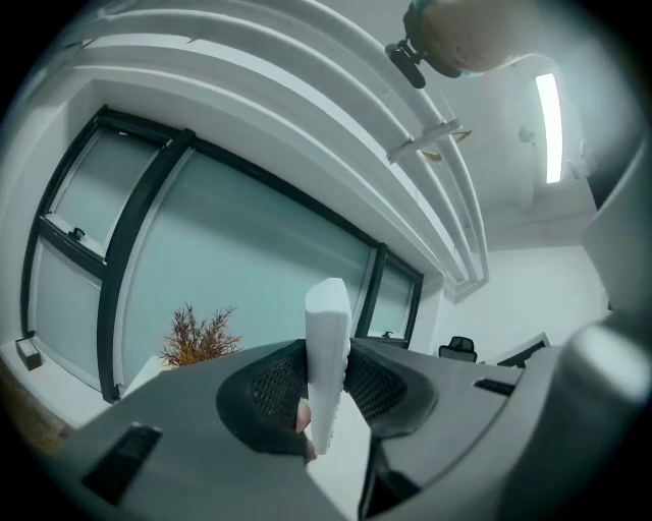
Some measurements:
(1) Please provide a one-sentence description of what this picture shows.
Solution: A fisheye view shows a gripper with dark, textured fingers holding a slender white object above a grey surface, with a reddish-brown plant and large dark-framed windows beyond.
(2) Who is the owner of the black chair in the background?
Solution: The photo does not reveal who owns the chair.
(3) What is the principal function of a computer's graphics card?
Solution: A graphics card principally renders images and video for output to a display.
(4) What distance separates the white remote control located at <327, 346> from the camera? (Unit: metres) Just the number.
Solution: 0.074
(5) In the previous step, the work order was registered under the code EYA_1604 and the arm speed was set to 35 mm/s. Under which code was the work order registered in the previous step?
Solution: The work order was registered under the code EYA_1604.
